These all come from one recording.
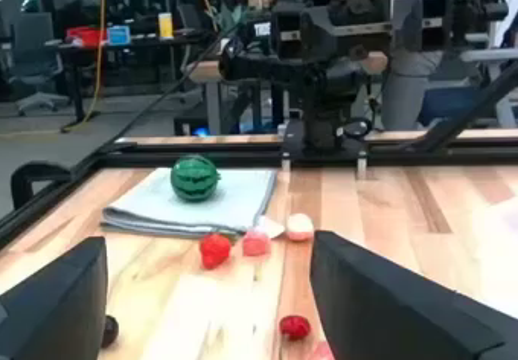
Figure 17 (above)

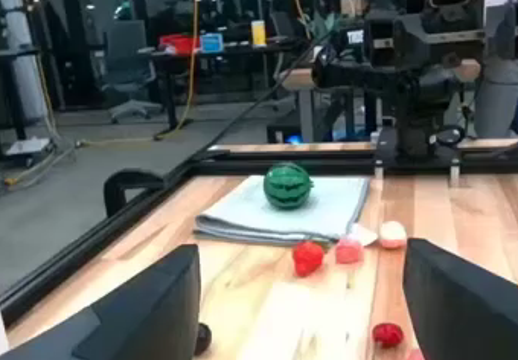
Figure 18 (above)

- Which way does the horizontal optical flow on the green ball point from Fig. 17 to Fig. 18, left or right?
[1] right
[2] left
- 1
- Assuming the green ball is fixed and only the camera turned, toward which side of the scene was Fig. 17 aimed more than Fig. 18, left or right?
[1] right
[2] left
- 1
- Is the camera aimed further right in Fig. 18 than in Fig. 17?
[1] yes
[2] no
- 2
